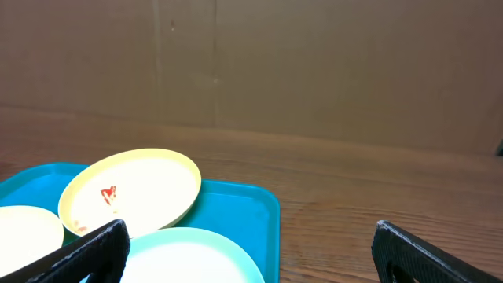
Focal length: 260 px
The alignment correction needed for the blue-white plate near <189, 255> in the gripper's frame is 0.067 m left and 0.163 m down.
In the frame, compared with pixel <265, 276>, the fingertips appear higher.
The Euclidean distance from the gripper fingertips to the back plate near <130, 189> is 0.347 m.
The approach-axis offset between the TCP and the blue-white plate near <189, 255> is 0.132 m.
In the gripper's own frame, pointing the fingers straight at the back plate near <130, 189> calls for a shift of 0.184 m left and 0.157 m down.
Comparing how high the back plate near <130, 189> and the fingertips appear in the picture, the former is higher.
